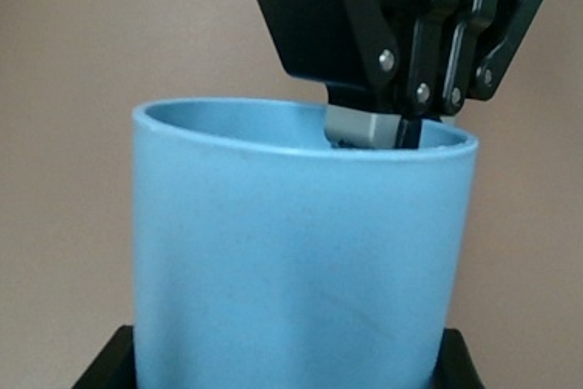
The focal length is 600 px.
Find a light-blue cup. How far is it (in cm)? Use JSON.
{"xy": [296, 257], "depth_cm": 15.0}
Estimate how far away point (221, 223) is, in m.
0.148
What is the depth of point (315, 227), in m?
0.148
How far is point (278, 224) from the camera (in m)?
0.146
